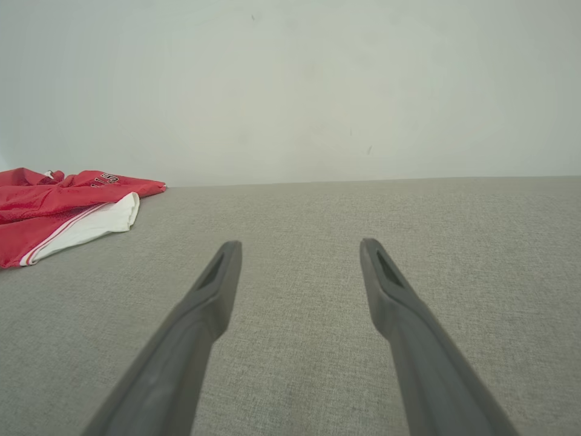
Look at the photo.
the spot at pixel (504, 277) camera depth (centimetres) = 20.4
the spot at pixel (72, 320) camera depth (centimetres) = 26.7
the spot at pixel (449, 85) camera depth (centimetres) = 47.6
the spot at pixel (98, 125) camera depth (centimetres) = 77.4
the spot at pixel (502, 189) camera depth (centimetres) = 32.7
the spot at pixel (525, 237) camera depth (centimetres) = 23.7
